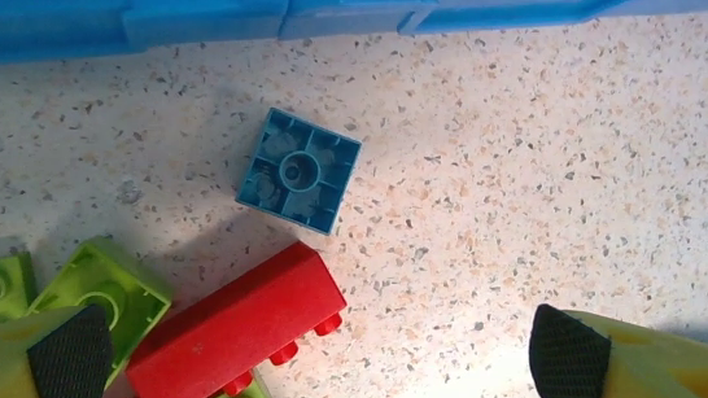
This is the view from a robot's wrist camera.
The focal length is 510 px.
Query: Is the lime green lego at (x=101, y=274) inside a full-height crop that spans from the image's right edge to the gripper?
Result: No
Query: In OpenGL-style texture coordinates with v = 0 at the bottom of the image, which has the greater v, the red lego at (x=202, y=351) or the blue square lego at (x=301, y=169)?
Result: The blue square lego
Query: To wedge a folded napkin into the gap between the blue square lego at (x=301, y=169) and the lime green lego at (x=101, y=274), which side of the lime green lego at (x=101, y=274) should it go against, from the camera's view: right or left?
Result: Right
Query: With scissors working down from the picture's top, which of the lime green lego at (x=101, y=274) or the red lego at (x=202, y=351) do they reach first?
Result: The lime green lego
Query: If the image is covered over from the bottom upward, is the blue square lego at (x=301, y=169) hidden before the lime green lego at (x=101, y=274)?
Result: No
